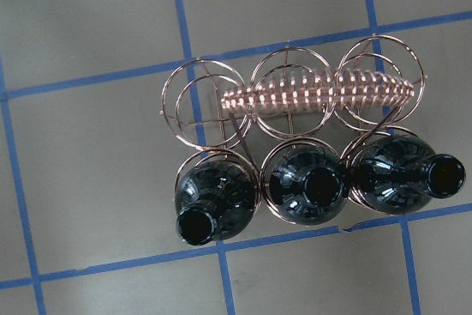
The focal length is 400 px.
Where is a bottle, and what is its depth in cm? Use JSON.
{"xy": [398, 173], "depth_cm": 32.0}
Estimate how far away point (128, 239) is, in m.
0.51
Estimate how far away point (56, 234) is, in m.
0.51
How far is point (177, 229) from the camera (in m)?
0.26
